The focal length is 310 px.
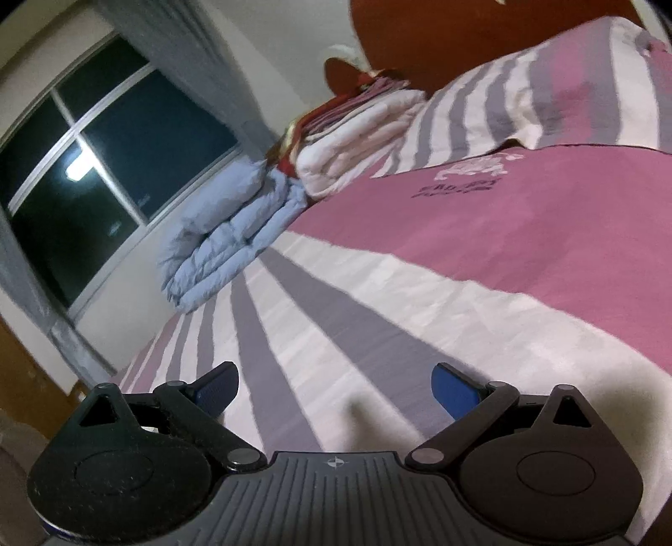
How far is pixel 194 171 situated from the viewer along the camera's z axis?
5.439 ft

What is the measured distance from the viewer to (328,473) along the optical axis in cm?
5.3

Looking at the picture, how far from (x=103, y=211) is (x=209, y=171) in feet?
2.39

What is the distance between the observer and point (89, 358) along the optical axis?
1421 millimetres

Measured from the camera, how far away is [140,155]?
1.50 meters

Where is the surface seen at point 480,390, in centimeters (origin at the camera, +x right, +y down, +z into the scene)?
(4.7, 3.2, 9.2)

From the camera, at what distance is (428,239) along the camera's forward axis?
339 millimetres

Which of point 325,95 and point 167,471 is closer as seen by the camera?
point 167,471

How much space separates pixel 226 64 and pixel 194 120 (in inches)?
16.22

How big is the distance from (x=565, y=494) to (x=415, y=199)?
1.546 ft

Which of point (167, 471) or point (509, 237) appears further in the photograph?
point (509, 237)

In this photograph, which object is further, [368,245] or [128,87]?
[128,87]

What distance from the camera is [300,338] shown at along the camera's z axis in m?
0.34

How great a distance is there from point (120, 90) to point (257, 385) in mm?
2161

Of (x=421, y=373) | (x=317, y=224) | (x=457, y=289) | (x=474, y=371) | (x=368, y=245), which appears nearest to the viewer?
(x=474, y=371)

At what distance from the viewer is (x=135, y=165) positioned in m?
1.51

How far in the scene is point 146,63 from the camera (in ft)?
4.39

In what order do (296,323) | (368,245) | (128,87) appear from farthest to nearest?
(128,87) → (368,245) → (296,323)

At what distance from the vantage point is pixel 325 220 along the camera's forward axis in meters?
0.70

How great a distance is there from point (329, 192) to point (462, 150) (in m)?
0.49

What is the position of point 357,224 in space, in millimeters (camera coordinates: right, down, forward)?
(34, -119, 532)

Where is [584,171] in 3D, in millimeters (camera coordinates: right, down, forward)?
(266, -130, 238)

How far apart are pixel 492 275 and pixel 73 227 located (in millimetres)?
2180
